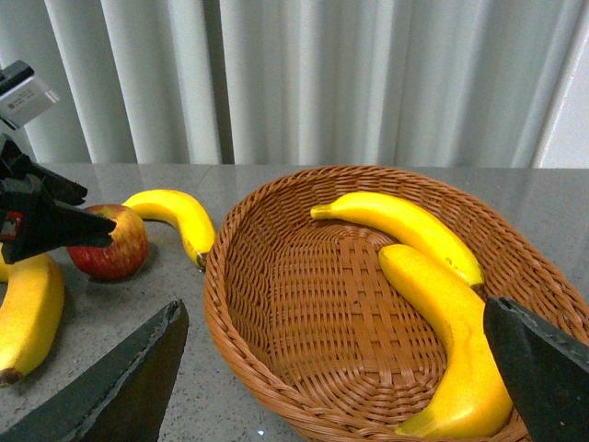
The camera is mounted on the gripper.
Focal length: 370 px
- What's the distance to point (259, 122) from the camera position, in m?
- Around 0.633 meters.
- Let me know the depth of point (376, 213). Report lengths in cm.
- 39.6 centimeters.
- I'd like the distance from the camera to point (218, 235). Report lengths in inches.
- About 12.3 inches from the camera.
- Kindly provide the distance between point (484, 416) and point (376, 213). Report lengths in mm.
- Just about 237 millimeters.
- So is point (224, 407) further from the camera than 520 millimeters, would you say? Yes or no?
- No.
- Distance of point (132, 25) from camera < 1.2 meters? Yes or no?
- Yes.
